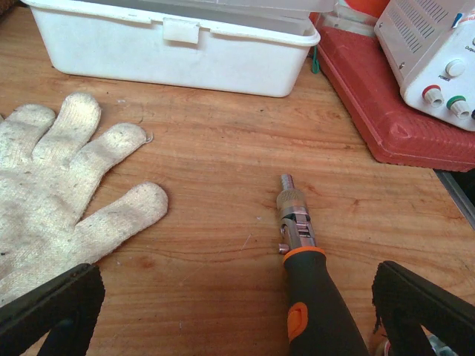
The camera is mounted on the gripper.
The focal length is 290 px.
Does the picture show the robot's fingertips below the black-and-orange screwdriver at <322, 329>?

no

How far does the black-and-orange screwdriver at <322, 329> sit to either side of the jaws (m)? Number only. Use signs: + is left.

-0.040

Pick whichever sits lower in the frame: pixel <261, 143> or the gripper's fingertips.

the gripper's fingertips

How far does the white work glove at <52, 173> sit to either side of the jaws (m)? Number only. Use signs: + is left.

+0.131

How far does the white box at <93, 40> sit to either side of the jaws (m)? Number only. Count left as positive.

+0.133

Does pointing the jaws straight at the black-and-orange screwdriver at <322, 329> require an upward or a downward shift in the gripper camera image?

down

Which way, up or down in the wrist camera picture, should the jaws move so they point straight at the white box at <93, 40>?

up

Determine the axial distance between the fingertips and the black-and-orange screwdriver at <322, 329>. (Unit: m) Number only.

0.019

